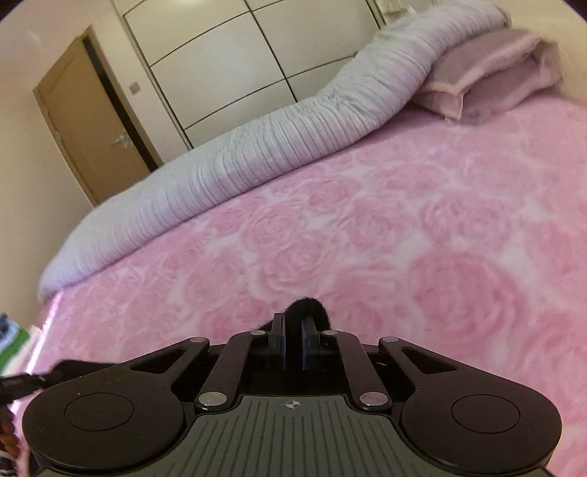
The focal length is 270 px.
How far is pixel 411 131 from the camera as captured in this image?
53.9 centimetres

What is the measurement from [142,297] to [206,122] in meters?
1.77

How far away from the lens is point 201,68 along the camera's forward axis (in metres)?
1.57

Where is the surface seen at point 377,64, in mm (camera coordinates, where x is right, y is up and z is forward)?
(203, 463, 521)

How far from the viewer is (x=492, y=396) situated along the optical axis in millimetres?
49

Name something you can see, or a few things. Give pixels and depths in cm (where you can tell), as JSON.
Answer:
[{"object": "mauve pillow", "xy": [506, 70]}, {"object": "brown door", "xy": [84, 121], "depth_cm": 154.1}, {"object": "white wardrobe", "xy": [228, 62], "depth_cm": 156.6}]

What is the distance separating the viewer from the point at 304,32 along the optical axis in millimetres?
1475

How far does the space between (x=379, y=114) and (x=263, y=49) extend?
61.65 inches

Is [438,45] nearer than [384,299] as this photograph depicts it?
No

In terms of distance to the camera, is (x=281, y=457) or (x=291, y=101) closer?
(x=281, y=457)

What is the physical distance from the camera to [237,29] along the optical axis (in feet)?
4.67

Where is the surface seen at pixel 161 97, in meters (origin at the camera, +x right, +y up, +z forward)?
(-1.005, 1.199, 1.639)

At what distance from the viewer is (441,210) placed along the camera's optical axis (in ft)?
0.98

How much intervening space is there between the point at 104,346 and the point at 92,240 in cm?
49.9

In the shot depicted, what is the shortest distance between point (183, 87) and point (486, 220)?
2.10m

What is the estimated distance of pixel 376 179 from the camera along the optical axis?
1.398 feet

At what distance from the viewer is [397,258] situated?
272 millimetres

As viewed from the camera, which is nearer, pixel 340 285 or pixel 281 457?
pixel 281 457
